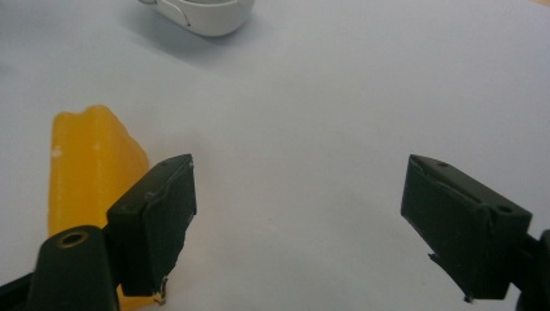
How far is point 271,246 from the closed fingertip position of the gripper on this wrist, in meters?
0.093

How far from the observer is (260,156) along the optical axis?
21.8 cm

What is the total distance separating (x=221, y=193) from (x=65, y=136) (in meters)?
0.099

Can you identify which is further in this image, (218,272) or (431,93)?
(431,93)

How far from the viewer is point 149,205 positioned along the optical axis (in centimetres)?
6.7

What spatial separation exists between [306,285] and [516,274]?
0.426 feet

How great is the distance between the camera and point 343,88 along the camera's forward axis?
0.248 meters

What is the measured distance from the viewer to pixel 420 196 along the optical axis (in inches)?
3.36

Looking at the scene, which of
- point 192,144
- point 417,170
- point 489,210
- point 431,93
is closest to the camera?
point 489,210

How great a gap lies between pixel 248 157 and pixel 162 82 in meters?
0.111

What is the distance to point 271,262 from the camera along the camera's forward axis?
18.3cm

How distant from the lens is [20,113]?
9.46 inches

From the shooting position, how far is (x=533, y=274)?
60 millimetres

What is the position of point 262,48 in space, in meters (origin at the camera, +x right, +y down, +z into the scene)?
(-0.011, -0.103, 0.271)

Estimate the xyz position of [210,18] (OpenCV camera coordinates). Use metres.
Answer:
(-0.054, -0.115, 0.237)

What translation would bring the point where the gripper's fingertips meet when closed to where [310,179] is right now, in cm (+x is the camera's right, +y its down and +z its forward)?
(1.8, 1.1, 9.7)

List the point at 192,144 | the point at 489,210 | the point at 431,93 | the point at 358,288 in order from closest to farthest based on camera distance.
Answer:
1. the point at 489,210
2. the point at 358,288
3. the point at 192,144
4. the point at 431,93

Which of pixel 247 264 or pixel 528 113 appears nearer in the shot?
pixel 247 264

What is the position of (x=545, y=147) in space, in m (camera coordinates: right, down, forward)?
(0.212, -0.006, 0.219)

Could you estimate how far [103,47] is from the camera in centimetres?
27.6

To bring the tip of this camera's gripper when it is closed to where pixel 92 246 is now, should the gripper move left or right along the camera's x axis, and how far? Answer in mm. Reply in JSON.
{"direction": "left", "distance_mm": 48}

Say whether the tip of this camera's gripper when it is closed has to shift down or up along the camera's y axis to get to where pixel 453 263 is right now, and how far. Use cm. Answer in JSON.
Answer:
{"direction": "down", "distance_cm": 2.2}

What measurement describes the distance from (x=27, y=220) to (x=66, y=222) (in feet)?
0.347

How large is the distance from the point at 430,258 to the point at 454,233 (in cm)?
13.2

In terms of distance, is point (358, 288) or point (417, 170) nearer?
point (417, 170)

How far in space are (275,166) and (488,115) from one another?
0.600ft

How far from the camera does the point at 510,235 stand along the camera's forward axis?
63 mm
